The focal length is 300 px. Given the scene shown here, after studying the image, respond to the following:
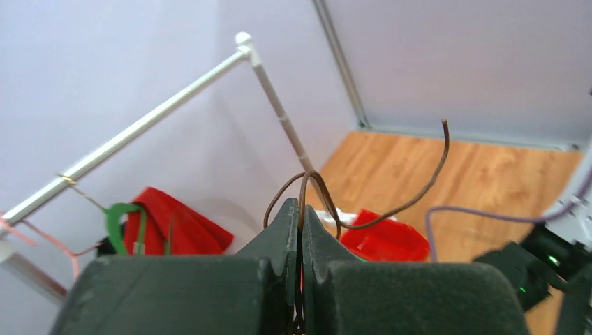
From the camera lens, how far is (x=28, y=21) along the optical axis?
19.41 inches

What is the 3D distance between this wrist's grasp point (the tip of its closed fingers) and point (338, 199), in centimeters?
81.0

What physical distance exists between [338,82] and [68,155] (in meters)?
0.829

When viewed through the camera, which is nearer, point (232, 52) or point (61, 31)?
point (61, 31)

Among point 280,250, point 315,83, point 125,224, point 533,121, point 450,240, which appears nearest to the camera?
point 280,250

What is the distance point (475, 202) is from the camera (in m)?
0.745

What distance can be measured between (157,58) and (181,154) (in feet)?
0.715

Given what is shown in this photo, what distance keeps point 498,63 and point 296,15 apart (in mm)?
566

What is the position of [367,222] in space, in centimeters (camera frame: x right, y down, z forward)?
(17.0, 13.4, 77.4)

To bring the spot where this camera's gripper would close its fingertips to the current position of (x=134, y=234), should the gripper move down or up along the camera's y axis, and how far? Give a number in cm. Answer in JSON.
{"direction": "down", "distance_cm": 8.2}

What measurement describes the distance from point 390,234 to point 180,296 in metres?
0.766

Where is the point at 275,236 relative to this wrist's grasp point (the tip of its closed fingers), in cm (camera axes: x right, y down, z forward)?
(-0.8, 0.3, -5.2)

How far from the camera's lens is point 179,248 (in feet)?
2.007

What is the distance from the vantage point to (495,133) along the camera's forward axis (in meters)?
0.909

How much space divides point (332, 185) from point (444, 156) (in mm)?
350

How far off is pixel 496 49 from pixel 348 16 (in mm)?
419

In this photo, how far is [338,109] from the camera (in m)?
1.110

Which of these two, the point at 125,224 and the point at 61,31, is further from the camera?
the point at 61,31

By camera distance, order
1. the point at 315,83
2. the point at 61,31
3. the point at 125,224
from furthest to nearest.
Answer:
the point at 315,83
the point at 61,31
the point at 125,224

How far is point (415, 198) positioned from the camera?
0.815 meters

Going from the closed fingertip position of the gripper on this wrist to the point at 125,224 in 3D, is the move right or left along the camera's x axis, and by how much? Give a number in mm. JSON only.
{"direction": "left", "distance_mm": 275}

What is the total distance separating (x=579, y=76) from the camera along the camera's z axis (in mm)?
675

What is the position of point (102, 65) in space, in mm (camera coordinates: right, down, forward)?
(-382, -202, 574)

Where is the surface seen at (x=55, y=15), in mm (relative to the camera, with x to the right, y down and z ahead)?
(-424, -268, 514)

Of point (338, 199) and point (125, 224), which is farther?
point (338, 199)

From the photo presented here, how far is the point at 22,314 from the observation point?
0.544 metres

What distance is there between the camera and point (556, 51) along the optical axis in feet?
2.207
